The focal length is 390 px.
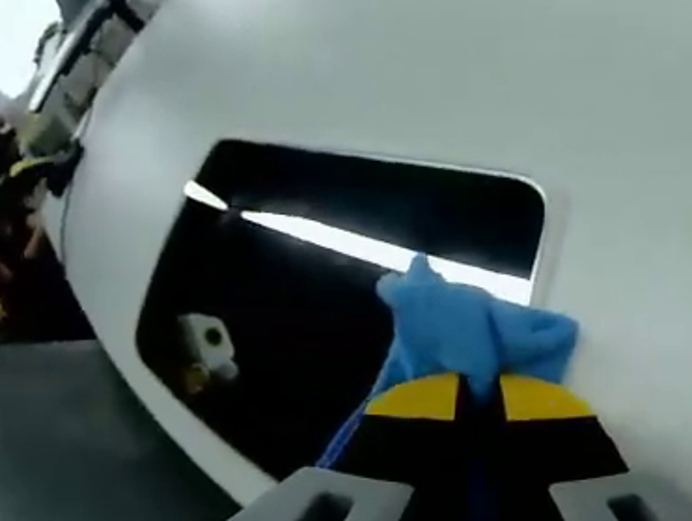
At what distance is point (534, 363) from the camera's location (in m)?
0.11

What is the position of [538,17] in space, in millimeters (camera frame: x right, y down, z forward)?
(100, -134, 168)

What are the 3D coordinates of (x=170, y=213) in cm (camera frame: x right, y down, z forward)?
(-13.3, -2.9, 27.2)

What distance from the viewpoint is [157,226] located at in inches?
10.91

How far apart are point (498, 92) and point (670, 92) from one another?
3.33 inches

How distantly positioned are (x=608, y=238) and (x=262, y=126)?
8.44 inches

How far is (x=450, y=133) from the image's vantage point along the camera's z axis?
0.561 feet

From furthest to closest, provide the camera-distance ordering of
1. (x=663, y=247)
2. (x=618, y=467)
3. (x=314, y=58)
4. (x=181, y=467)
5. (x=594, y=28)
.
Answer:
(x=314, y=58) → (x=181, y=467) → (x=594, y=28) → (x=663, y=247) → (x=618, y=467)

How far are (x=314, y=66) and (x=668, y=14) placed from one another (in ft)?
0.74

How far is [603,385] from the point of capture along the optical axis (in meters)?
0.11

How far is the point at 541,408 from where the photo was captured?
8.4cm

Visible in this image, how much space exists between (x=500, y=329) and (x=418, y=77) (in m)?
0.15

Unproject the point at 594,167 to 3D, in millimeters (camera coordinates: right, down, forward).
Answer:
(98, -36, 131)

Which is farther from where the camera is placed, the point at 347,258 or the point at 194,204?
the point at 194,204

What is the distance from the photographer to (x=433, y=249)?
0.15m

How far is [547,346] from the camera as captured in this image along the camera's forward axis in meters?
0.10

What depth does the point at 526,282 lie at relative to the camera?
0.426ft

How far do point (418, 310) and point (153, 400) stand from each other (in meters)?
0.20

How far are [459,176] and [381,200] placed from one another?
0.04 metres

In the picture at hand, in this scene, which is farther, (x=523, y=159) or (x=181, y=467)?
(x=181, y=467)

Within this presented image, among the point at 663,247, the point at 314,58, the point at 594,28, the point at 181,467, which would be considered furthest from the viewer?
the point at 314,58

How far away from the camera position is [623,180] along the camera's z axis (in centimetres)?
12.3

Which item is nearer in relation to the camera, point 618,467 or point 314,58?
point 618,467
